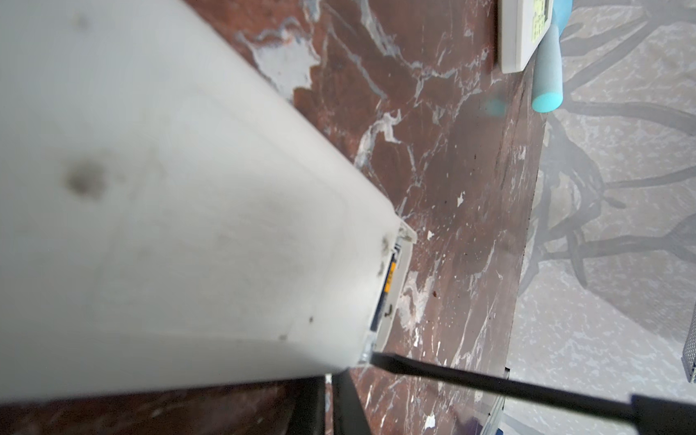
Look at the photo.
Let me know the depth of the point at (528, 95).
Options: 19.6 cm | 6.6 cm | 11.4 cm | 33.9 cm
33.9 cm
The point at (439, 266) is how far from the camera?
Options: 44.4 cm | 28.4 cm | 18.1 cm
18.1 cm
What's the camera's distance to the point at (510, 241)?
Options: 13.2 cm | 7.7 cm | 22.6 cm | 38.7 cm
38.7 cm
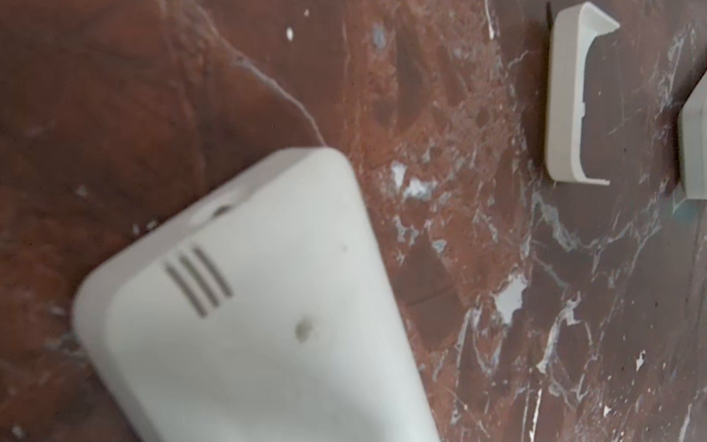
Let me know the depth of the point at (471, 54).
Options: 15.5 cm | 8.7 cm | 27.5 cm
15.5 cm
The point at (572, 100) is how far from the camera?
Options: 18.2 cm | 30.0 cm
18.2 cm
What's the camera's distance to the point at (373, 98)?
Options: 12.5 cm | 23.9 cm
12.5 cm
